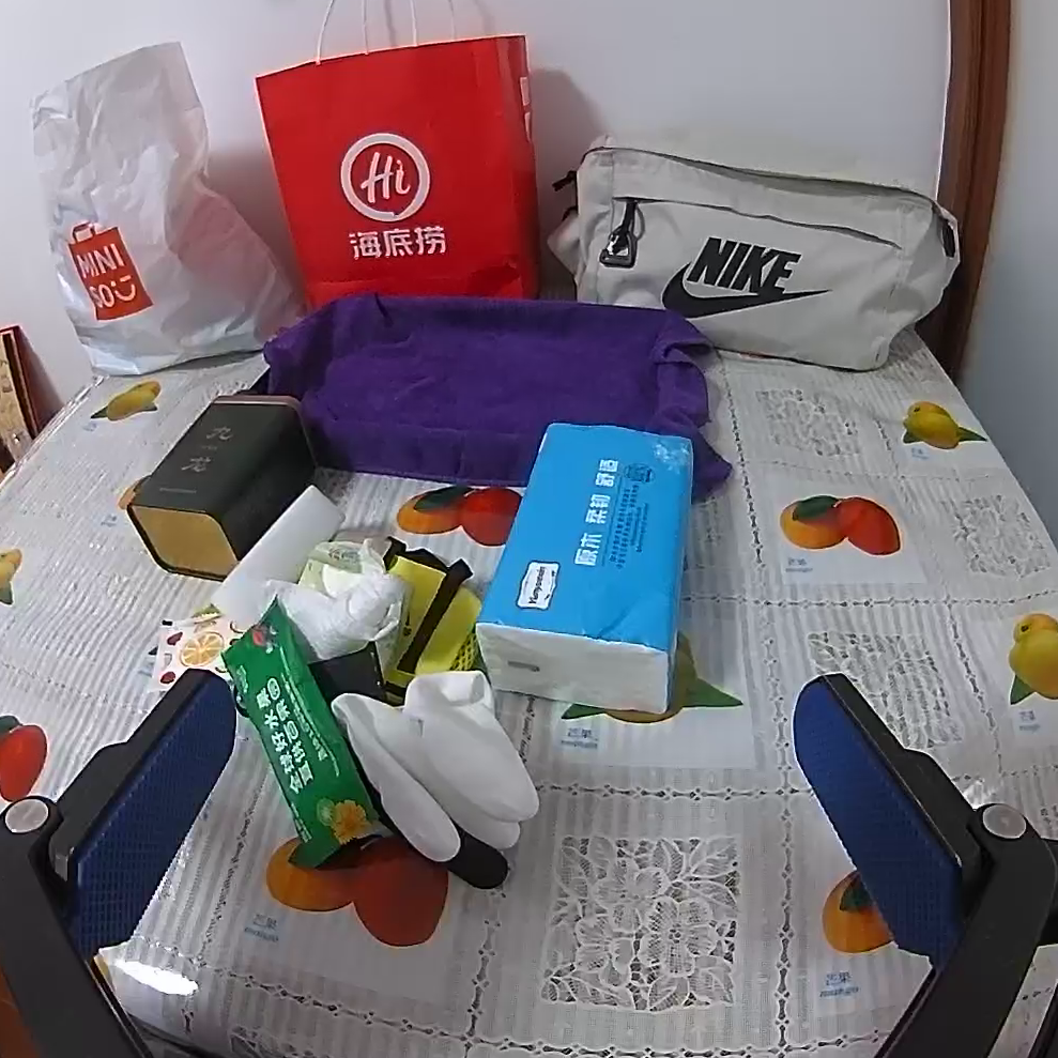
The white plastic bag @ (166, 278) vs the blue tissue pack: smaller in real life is the blue tissue pack.
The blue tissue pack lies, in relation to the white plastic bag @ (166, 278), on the right side of it in the image.
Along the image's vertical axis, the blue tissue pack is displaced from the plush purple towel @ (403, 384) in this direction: down.
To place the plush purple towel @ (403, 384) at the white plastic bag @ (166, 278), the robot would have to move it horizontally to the left in the image.
